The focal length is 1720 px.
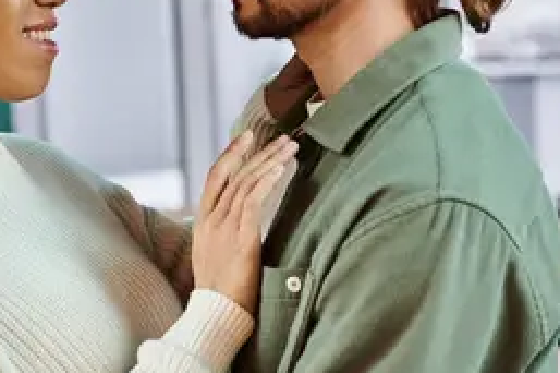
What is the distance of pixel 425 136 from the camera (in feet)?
5.12

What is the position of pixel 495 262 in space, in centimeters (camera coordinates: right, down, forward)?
(19, 7, 152)

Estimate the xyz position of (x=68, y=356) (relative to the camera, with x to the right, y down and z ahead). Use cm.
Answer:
(-20, 16, 163)

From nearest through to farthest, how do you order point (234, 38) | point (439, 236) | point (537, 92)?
point (439, 236) < point (537, 92) < point (234, 38)

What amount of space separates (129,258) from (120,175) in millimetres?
5974

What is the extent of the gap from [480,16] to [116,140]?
19.9 feet

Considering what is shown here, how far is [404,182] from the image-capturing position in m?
1.52

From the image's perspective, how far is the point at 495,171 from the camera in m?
1.56

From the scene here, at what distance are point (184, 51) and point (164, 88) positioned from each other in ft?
2.10

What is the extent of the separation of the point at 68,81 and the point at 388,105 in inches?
247

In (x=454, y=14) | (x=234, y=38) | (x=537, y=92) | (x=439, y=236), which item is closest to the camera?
(x=439, y=236)

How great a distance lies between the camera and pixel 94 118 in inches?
308

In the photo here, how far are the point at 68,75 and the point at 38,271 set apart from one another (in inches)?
244

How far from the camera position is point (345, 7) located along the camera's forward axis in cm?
168

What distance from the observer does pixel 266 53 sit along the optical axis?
285 inches

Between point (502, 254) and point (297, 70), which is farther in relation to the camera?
point (297, 70)

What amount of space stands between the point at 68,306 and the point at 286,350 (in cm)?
23

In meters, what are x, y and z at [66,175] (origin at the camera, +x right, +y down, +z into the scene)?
(-0.24, -0.01, 1.89)

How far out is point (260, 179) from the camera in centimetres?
164

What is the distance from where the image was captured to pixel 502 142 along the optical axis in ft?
5.27

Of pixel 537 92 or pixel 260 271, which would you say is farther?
pixel 537 92

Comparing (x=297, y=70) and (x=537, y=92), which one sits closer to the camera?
(x=297, y=70)

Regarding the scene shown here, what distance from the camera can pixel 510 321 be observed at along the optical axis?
61.2 inches
